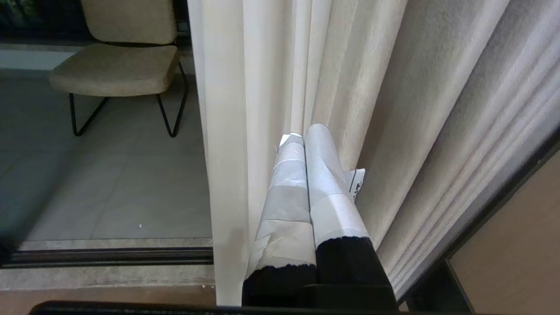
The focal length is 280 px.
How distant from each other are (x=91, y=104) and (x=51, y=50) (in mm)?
540

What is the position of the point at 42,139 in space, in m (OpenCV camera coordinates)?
(-1.451, -0.130, 1.667)

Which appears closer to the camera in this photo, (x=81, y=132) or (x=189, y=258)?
(x=189, y=258)

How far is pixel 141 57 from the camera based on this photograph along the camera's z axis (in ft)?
5.53

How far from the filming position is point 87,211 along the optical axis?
1362 mm

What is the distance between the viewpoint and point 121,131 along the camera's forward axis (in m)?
1.77

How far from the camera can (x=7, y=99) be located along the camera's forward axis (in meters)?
1.88

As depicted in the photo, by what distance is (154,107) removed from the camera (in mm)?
1968

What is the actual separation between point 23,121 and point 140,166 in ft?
2.95

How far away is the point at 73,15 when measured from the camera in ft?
6.45

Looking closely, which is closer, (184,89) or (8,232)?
(8,232)

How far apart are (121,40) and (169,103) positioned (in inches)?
19.16

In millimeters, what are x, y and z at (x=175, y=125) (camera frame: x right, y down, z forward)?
(-696, -228, 1826)

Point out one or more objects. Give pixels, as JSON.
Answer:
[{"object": "curtains", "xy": [349, 87]}]

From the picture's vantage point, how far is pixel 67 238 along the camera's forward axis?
4.127 ft

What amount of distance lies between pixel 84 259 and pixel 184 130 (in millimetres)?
917

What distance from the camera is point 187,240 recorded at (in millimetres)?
1308
